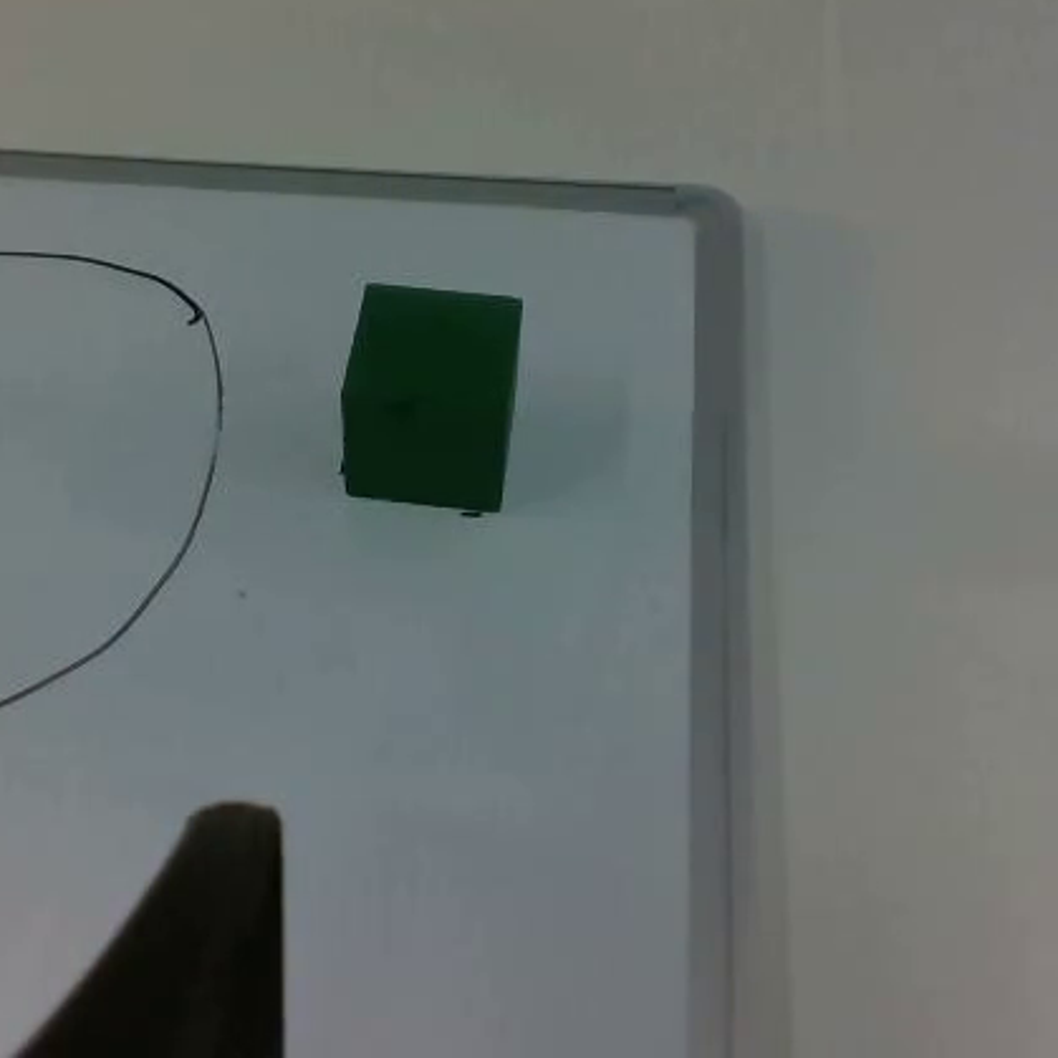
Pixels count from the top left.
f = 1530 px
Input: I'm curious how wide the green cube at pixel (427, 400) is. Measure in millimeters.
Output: 49 millimeters
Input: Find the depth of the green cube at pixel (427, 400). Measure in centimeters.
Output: 44.5 centimeters
